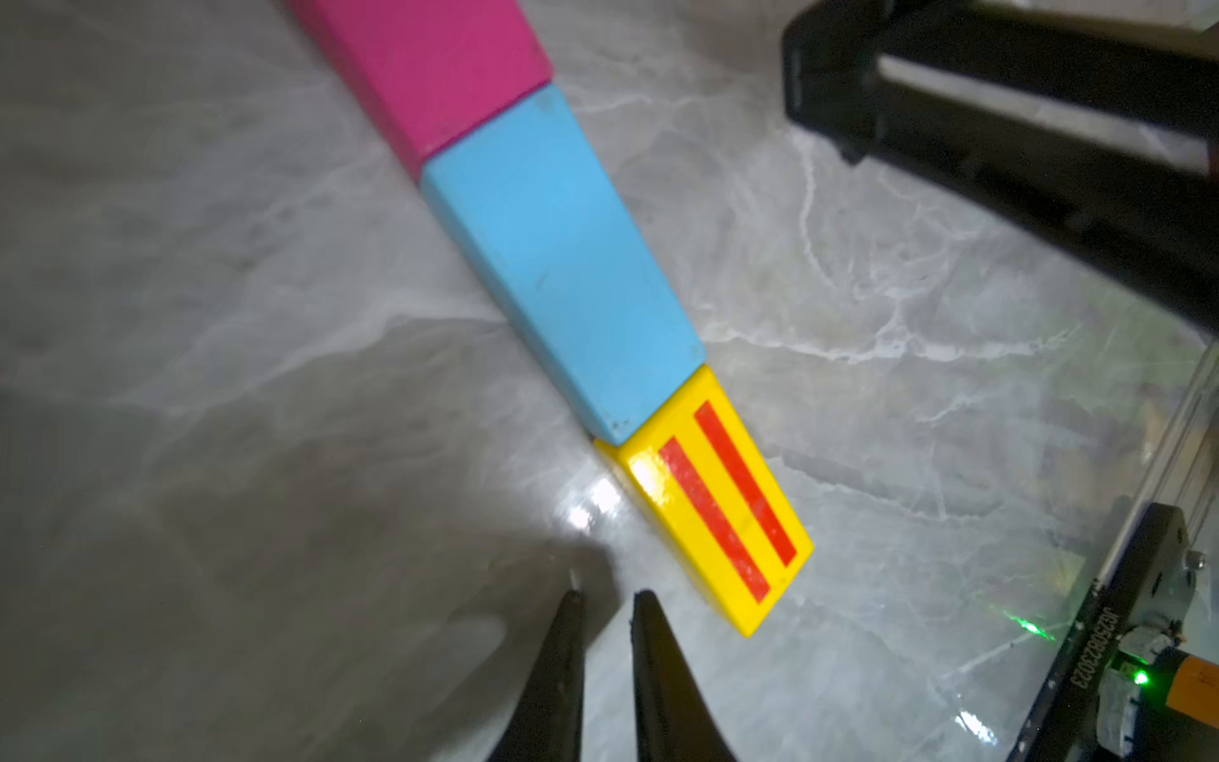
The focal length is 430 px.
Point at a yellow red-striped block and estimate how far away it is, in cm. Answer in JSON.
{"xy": [692, 464], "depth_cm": 9.2}
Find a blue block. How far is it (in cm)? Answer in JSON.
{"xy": [518, 192], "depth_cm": 7.4}
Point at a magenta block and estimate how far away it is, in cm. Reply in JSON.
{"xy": [438, 61], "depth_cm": 6.7}
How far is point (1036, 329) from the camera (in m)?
0.180
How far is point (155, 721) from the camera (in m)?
0.069
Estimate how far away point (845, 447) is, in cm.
13.4
